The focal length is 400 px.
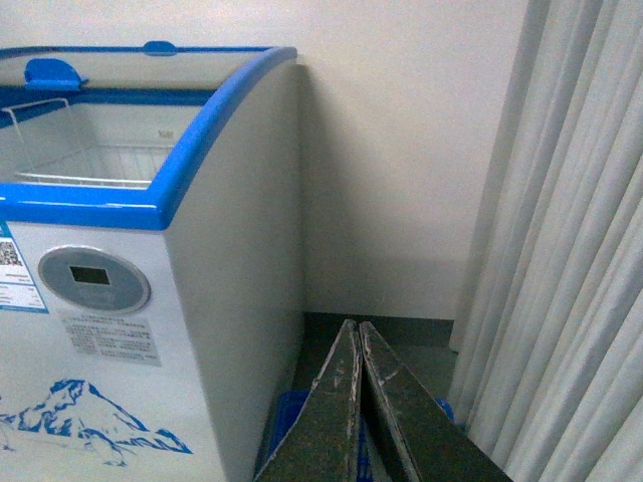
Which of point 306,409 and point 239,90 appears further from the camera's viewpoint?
point 239,90

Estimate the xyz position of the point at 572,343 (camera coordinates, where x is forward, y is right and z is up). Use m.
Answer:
(0.464, 0.293, -0.115)

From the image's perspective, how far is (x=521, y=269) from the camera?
2.072ft

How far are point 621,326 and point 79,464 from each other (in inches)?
26.01

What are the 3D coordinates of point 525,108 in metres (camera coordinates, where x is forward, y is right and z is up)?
(0.630, 0.324, 0.218)

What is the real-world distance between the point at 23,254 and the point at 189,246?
148 mm

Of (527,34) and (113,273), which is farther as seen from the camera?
(527,34)

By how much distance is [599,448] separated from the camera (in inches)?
16.25

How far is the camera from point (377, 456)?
0.259 feet

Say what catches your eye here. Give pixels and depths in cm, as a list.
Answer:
- round grey display panel (93, 280): 35.6 cm

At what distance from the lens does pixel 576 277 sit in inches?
18.74

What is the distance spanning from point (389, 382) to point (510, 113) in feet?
2.596

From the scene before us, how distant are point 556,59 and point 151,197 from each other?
52.2 cm

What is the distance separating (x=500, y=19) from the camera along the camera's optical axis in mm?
707

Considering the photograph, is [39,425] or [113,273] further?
[39,425]

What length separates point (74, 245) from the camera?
34.1 centimetres

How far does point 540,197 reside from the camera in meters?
0.583

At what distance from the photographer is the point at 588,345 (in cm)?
42.8
